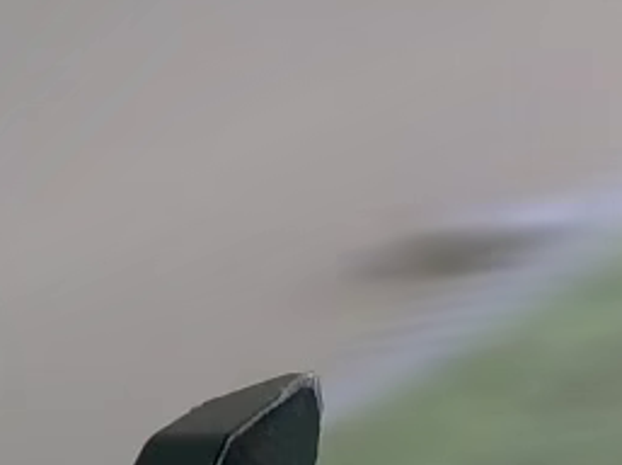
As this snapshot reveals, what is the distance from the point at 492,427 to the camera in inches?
6.67

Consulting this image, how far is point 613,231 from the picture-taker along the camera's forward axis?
0.704ft

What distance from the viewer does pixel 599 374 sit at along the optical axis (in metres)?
0.179

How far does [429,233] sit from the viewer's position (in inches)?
8.51

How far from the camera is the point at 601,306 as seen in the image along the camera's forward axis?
0.639 ft
